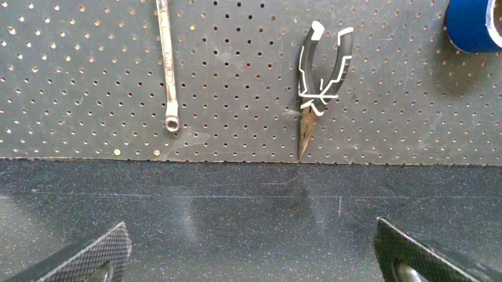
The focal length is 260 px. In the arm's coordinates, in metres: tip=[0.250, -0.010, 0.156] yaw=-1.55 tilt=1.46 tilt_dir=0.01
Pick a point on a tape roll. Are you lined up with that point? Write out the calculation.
Tape roll: at (473, 15)
Where the gripper would land if lowered vertically: below the image
Gap right in the image ≈ 0.222 m
Gap up in the image ≈ 0.250 m
Image right, in the arm's axes = (cos(yaw), sin(yaw)) = (cos(-1.55), sin(-1.55)) = (0.021, -1.000)
Image up, in the arm's axes = (-sin(yaw), cos(yaw)) = (1.000, 0.021)
Move = gap right × image right + gap up × image up = 0.222 × (0.021, -1.000) + 0.250 × (1.000, 0.021) = (0.255, -0.217) m
Target = tip + move = (0.250, -0.010) + (0.255, -0.217) = (0.505, -0.227) m
Length of the move = √(0.255² + (-0.217)²) = 0.335 m
Lined up (within 0.02 m)? 0.335 ≥ 0.02, so no
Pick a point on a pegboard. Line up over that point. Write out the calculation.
Pegboard: at (413, 114)
Where the gripper would land if lowered vertically: below the image
Gap right in the image ≈ 0.216 m
Gap up in the image ≈ 0.256 m
Image right, in the arm's axes = (cos(yaw), sin(yaw)) = (cos(-1.55), sin(-1.55)) = (0.021, -1.000)
Image up, in the arm's axes = (-sin(yaw), cos(yaw)) = (1.000, 0.021)
Move = gap right × image right + gap up × image up = 0.216 × (0.021, -1.000) + 0.256 × (1.000, 0.021) = (0.261, -0.211) m
Target = tip + move = (0.250, -0.010) + (0.261, -0.211) = (0.511, -0.221) m
Length of the move = √(0.261² + (-0.211)²) = 0.336 m
Lined up to begin with (within 0.02 m)? 0.336 ≥ 0.02, so no
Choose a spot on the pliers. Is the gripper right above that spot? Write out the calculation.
Pliers: at (316, 97)
Where the gripper would land if lowered vertically: below the image
Gap right in the image ≈ 0.068 m
Gap up in the image ≈ 0.208 m
Image right, in the arm's axes = (cos(yaw), sin(yaw)) = (cos(-1.55), sin(-1.55)) = (0.021, -1.000)
Image up, in the arm's axes = (-sin(yaw), cos(yaw)) = (1.000, 0.021)
Move = gap right × image right + gap up × image up = 0.068 × (0.021, -1.000) + 0.208 × (1.000, 0.021) = (0.209, -0.064) m
Target = tip + move = (0.250, -0.010) + (0.209, -0.064) = (0.459, -0.074) m
Length of the move = √(0.209² + (-0.064)²) = 0.219 m
Lined up (within 0.02 m)? 0.219 ≥ 0.02, so no
